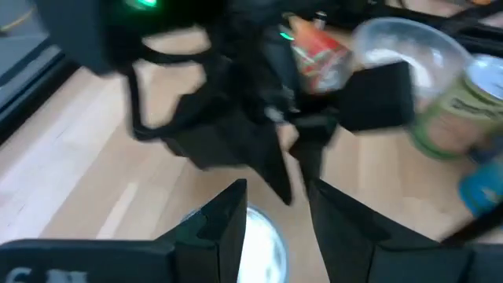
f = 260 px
Question: The can at (464, 115): nearer than 20 cm to the end effector's fingertips?
A) No B) Yes
Answer: A

